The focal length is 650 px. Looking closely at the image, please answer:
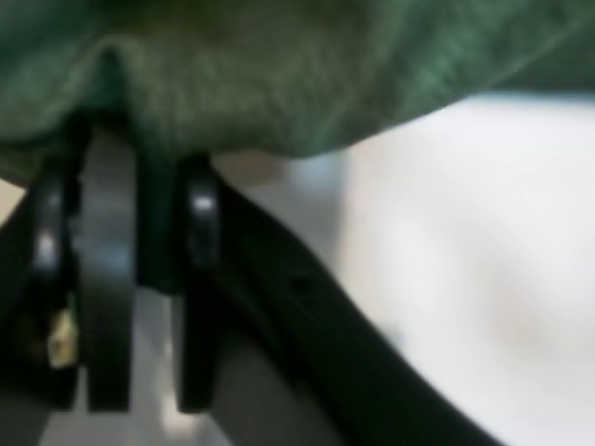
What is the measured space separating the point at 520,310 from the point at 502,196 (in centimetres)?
2.2

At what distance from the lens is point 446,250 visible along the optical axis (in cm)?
12.8

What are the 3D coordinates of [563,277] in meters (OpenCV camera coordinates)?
(0.046, 0.010, 0.130)

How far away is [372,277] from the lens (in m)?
0.127

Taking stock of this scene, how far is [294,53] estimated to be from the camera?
0.100 metres

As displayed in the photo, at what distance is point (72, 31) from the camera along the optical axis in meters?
0.098

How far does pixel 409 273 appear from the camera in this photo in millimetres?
127

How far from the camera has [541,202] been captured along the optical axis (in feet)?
0.416

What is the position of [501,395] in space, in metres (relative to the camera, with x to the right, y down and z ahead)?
(0.037, 0.033, 0.135)

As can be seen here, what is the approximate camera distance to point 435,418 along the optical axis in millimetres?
68

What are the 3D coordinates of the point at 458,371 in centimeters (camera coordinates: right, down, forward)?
(2.9, 2.8, 13.2)

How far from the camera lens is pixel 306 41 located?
100 mm

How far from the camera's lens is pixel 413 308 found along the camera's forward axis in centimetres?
12.9
